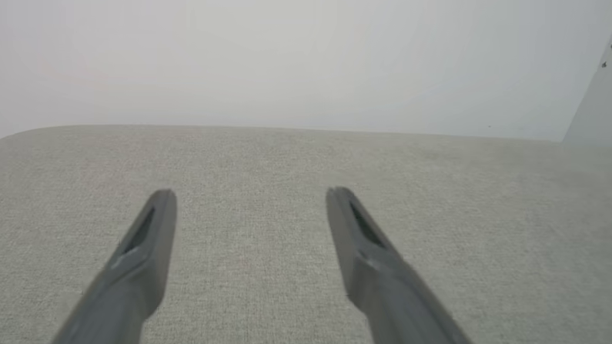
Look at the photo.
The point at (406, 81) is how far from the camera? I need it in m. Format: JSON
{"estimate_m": 0.724}
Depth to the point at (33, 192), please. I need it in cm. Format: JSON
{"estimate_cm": 35.0}
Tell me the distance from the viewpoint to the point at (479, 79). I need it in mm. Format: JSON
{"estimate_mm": 752}
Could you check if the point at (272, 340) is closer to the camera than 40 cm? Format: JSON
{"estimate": true}
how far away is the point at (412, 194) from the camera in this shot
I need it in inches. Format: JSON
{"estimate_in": 15.7}
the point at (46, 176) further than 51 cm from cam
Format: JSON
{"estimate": false}
